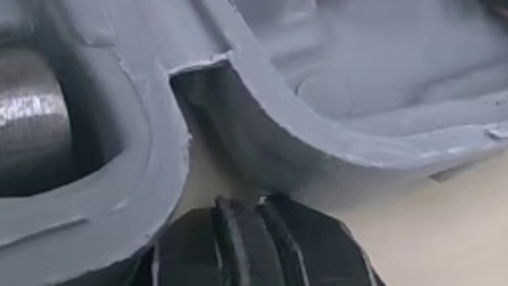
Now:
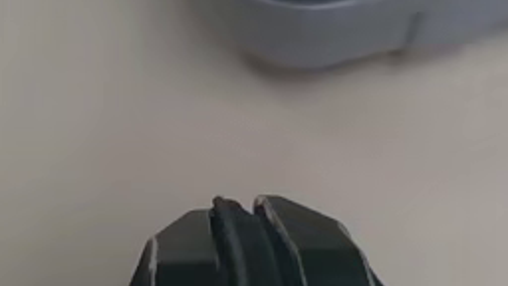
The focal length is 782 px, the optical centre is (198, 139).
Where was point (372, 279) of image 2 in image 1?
on the gripper
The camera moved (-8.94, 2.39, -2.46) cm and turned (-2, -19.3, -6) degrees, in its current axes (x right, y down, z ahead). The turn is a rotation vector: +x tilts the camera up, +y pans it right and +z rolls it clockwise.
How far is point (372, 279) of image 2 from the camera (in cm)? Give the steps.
Same point in image 1: it moves with the camera, so can't triangulate
Estimated depth ≈ 7.2 cm
